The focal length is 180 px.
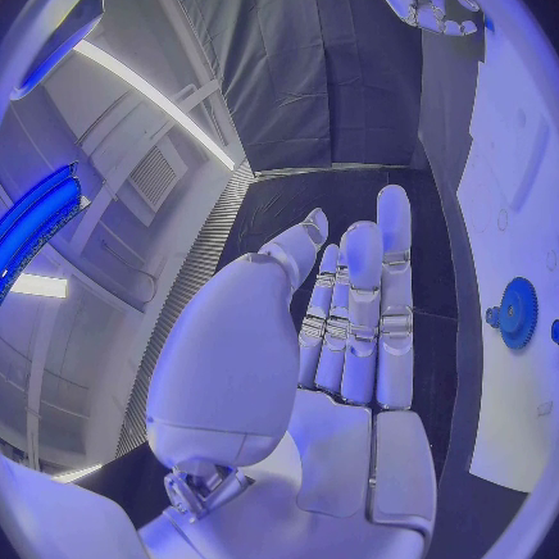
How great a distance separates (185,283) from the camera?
3.718 feet

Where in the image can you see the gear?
[522,312]

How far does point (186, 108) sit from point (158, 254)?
1.14 meters

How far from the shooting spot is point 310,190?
42.62 inches

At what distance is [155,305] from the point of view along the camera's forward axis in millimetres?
1199

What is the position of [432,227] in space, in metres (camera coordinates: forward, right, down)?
(0.707, 0.820, -0.231)

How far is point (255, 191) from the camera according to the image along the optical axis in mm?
1280

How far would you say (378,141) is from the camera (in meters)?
0.91

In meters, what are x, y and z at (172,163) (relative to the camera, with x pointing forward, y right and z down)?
(1.428, -1.078, -0.950)

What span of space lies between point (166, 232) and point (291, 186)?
117.2 centimetres

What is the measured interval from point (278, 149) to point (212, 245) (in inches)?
29.53

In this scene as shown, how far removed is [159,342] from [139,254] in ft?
2.32

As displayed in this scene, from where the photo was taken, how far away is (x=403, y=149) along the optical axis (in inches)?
33.93

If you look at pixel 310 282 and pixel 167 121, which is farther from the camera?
pixel 167 121

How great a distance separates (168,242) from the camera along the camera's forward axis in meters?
1.39

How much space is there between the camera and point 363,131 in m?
0.91

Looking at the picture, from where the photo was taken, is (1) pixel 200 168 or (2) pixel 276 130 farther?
(1) pixel 200 168

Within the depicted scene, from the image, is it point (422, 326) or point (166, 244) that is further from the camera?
point (166, 244)
